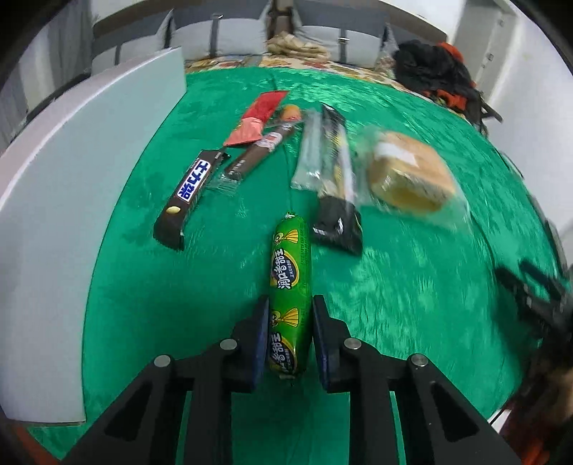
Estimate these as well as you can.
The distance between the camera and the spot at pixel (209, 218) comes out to 161 mm.
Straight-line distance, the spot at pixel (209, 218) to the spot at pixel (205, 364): 120 mm.
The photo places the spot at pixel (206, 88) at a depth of 323 mm.
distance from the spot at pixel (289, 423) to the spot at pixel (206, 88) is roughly 491 mm
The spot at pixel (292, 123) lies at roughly 217 mm from the camera.
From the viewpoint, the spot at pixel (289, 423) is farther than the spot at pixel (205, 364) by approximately 32 mm.
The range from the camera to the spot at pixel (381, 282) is 147 mm.
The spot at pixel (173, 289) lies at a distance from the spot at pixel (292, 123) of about 203 mm.
